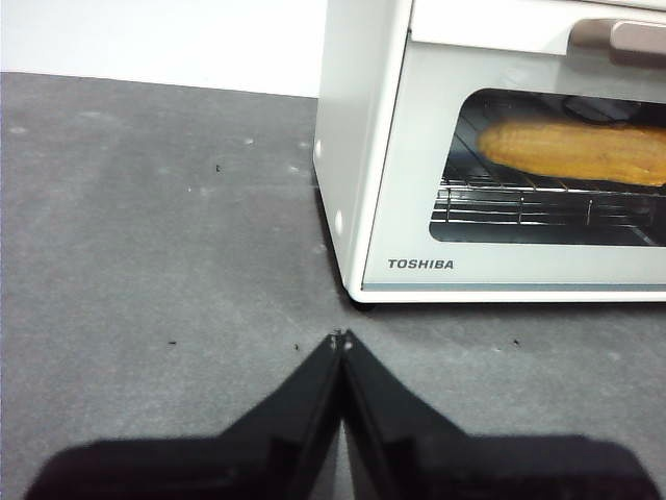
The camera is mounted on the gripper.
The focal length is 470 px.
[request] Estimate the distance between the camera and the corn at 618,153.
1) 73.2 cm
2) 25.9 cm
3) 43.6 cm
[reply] 2
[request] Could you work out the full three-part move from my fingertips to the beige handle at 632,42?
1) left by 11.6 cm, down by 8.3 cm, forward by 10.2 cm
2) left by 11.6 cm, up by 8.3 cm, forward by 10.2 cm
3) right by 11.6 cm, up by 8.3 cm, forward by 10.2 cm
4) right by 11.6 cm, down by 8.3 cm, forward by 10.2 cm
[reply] 3
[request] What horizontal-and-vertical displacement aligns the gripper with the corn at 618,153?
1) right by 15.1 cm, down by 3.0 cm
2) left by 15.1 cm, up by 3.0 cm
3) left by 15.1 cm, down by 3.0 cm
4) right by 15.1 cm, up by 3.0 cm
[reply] 4
